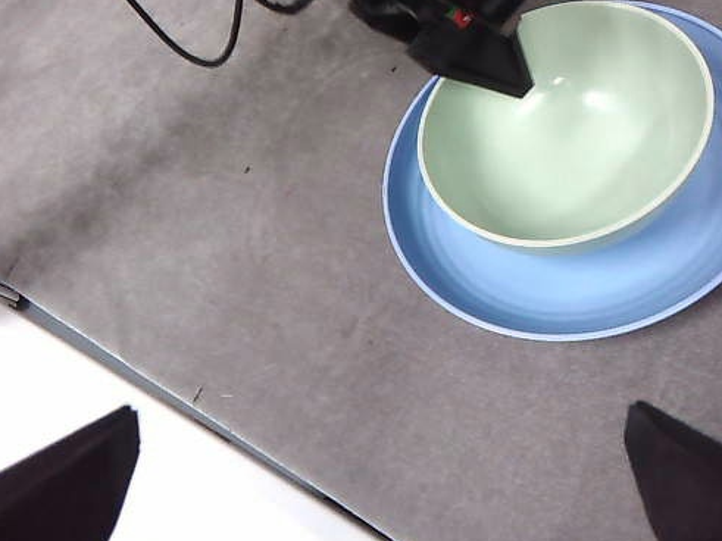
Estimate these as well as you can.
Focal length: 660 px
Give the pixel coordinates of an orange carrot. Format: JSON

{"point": null}

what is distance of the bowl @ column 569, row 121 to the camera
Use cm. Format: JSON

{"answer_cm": 37.2}

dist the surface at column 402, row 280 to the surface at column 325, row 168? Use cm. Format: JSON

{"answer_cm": 10.3}

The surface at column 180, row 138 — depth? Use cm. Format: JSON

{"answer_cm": 51.0}

